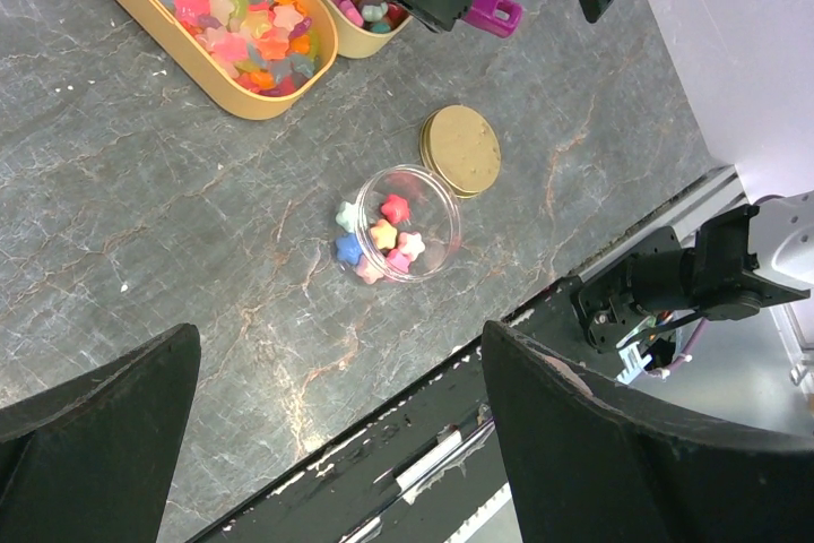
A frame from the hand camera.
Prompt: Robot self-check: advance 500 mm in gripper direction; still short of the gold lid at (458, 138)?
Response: No.

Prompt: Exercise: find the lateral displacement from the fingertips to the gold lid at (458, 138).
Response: Right: 106 mm.

